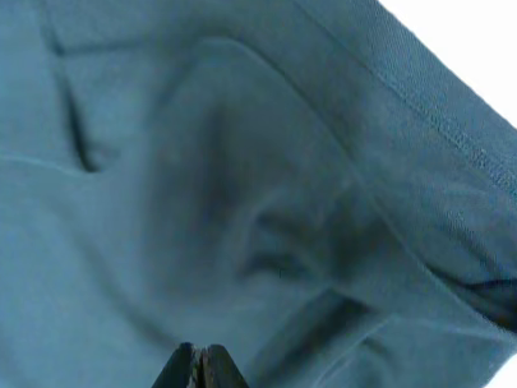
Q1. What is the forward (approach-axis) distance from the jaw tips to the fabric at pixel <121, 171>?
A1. 0.097 m

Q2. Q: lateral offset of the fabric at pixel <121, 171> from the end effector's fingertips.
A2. 0.034 m left

